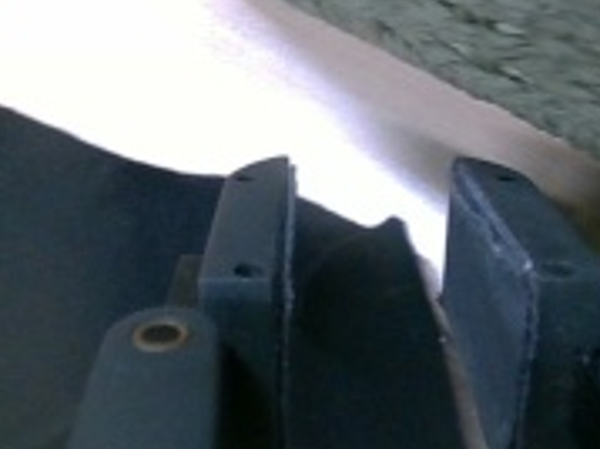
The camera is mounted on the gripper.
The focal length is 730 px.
depth of the sock at 336,326	12.1 centimetres
the spot at 172,216 observed depth	15.2 centimetres
range to the spot at 561,182	11.9 centimetres
the spot at 92,1 z distance from camera	19.4 centimetres
the spot at 578,216 distance from viewpoint	11.6 centimetres
